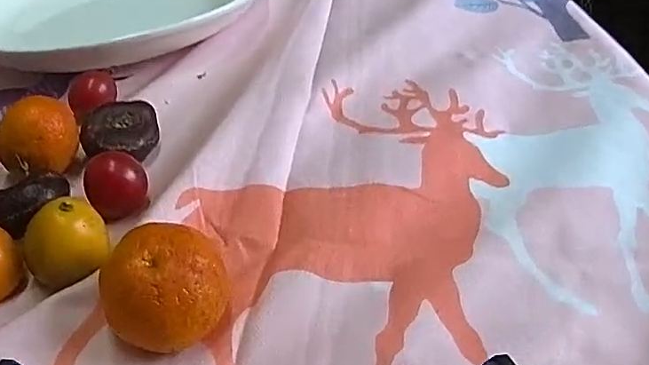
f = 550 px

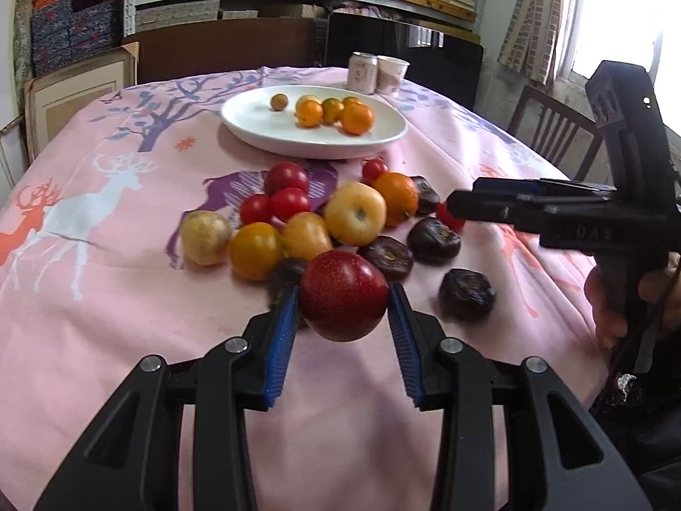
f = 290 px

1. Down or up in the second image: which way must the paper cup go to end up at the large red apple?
Down.
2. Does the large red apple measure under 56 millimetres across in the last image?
Yes.
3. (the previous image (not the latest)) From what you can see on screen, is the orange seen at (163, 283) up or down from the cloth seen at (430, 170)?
Down.
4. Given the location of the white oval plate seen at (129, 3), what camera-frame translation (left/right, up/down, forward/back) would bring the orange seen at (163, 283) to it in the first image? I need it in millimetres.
Left by 84 millimetres, then up by 209 millimetres, then forward by 277 millimetres.
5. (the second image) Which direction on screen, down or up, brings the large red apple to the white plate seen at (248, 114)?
Up.
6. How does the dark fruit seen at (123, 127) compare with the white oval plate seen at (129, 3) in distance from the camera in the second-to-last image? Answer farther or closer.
Closer.
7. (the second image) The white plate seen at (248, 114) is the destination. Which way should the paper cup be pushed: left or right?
Left.
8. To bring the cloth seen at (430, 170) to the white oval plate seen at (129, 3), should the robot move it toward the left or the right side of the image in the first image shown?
Left.
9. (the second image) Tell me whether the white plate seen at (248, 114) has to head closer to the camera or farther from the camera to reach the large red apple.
Closer.
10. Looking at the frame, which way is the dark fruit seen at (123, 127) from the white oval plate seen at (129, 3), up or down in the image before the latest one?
Down.
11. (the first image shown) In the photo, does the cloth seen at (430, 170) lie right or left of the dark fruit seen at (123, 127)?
Right.
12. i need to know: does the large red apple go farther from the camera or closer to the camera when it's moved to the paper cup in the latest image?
Farther.
